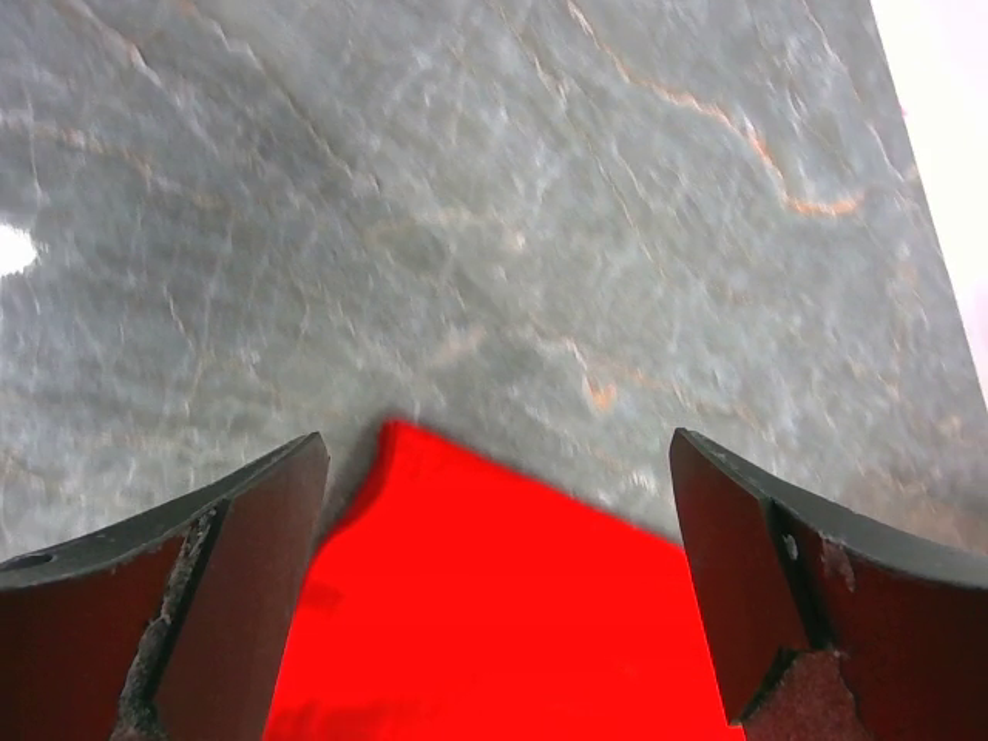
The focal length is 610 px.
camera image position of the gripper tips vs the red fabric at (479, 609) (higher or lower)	higher
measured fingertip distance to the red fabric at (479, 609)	13 cm
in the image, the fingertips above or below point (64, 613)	above
